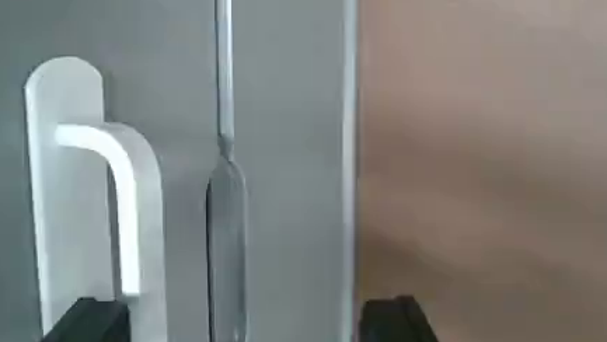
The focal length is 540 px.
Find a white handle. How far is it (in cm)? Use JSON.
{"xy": [77, 260], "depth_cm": 17.8}
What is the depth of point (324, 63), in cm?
35.1
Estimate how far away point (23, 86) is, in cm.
16.2
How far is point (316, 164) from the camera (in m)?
0.350
